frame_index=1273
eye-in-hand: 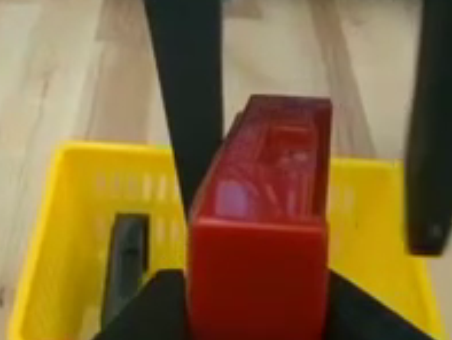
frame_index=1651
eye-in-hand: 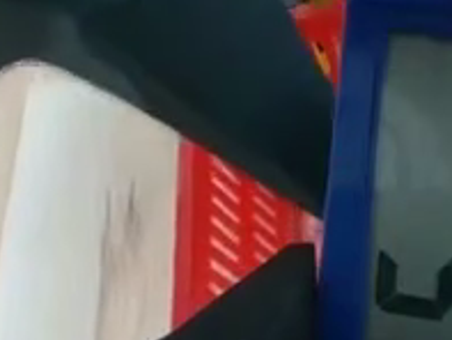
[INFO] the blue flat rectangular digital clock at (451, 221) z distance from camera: 10 cm.
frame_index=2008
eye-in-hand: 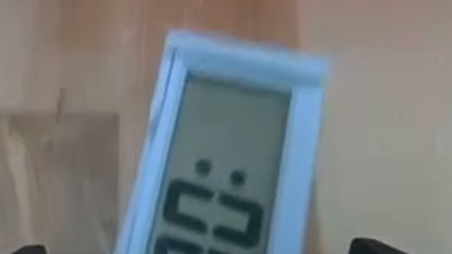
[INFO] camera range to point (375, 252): 10 cm.
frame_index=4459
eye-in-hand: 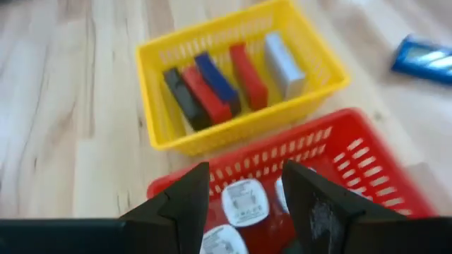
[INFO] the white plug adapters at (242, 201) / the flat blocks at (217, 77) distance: 11 cm.
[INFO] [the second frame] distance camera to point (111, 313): 27 cm.
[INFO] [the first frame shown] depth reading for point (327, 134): 12 cm.
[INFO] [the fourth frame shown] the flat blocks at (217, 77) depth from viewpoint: 21 cm.
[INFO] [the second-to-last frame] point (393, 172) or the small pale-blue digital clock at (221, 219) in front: The small pale-blue digital clock at (221, 219).
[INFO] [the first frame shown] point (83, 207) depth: 33 cm.
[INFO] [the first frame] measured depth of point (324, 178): 10 cm.
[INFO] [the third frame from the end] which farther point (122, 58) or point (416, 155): Point (122, 58).
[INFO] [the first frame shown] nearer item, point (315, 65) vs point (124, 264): Point (124, 264).
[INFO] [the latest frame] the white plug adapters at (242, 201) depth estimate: 16 cm.
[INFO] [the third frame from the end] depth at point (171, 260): 28 cm.
